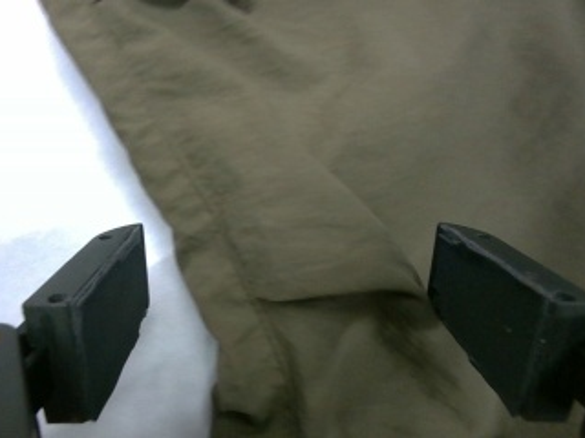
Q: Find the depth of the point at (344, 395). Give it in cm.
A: 10.2 cm.
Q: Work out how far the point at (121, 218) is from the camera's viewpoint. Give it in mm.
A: 108 mm.
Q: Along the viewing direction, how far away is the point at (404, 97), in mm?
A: 139 mm.
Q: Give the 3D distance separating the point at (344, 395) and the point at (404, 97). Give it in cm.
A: 9.7 cm.
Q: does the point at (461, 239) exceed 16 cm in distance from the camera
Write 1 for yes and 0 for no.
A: 0
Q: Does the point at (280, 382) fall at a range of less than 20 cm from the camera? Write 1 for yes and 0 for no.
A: 1
